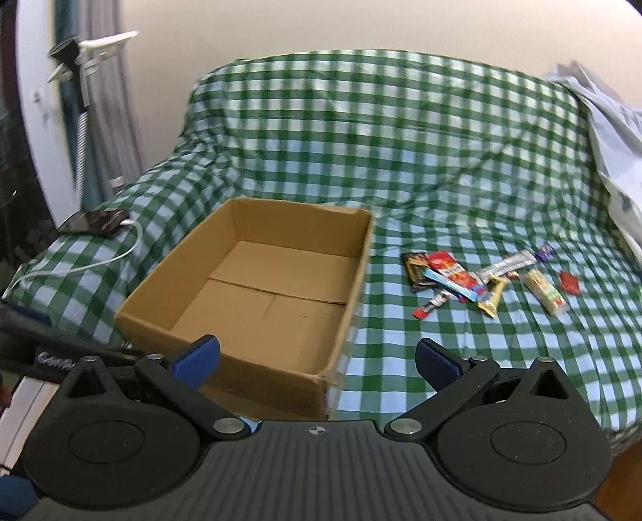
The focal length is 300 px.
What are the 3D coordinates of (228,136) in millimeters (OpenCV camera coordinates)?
(-248, -365, 753)

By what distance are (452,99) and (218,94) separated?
2.064 ft

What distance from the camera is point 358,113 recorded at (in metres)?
0.688

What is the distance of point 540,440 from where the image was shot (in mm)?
42

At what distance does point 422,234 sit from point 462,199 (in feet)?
0.544

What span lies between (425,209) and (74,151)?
112.7cm

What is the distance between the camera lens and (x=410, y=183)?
2.339ft

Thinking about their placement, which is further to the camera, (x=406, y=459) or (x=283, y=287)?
(x=283, y=287)

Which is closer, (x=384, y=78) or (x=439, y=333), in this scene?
(x=439, y=333)

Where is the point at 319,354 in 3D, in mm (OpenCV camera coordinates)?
(3, 117, 395)

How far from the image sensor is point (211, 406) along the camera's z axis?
0.211ft

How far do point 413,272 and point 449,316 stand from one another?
0.114 meters

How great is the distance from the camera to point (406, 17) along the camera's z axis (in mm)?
633

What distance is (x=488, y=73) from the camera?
23.16 inches

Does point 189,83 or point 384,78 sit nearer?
point 384,78

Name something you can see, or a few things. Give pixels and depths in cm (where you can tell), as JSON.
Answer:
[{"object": "lamp stand", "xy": [80, 120], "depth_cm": 58.9}, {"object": "pale plastic bag", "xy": [614, 160]}, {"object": "yellow bar", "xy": [546, 297], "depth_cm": 45.3}, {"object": "small red packet", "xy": [570, 283], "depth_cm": 49.8}]

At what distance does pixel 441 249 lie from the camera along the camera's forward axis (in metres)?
0.619

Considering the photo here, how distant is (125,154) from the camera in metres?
0.902
